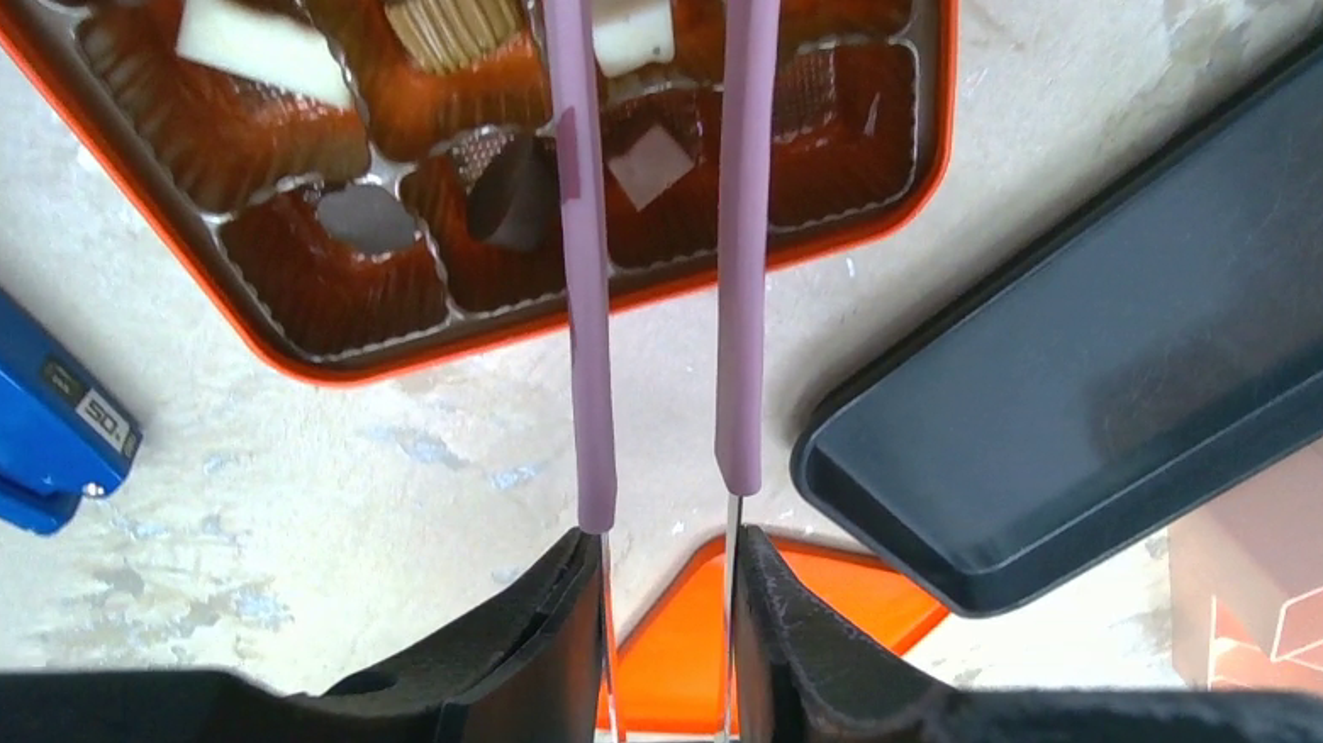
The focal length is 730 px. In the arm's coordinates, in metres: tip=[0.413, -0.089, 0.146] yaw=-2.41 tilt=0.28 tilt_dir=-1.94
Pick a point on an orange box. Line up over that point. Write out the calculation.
Orange box: pixel (224, 153)
Where the gripper would land: (589, 244)
Gap right in the image ≈ -0.082 m
Gap up in the image ≈ 0.054 m
Image right, in the arm's axes = (cos(yaw), sin(yaw)) = (cos(-2.41), sin(-2.41)) = (-0.744, -0.668)
Image up, in the arm's axes = (-sin(yaw), cos(yaw)) = (0.668, -0.744)
Move = gap right × image right + gap up × image up = -0.082 × (-0.744, -0.668) + 0.054 × (0.668, -0.744) = (0.097, 0.015) m
Goal = tip + move = (0.413, -0.089) + (0.097, 0.015) = (0.510, -0.074) m
Length of the move = √(0.097² + 0.015²) = 0.098 m
Lined up to begin with (within 0.02 m)? 0.098 ≥ 0.02, so no
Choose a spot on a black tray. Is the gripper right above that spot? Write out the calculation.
Black tray: pixel (1184, 335)
Where the gripper would land: (589, 244)
Gap right in the image ≈ 0.273 m
Gap up in the image ≈ -0.077 m
Image right, in the arm's axes = (cos(yaw), sin(yaw)) = (cos(-2.41), sin(-2.41)) = (-0.744, -0.668)
Image up, in the arm's axes = (-sin(yaw), cos(yaw)) = (0.668, -0.744)
Move = gap right × image right + gap up × image up = 0.273 × (-0.744, -0.668) + (-0.077) × (0.668, -0.744) = (-0.255, -0.125) m
Goal = tip + move = (0.413, -0.089) + (-0.255, -0.125) = (0.158, -0.214) m
Length of the move = √((-0.255)² + (-0.125)²) = 0.284 m
Lined up (within 0.02 m)? 0.284 ≥ 0.02, so no
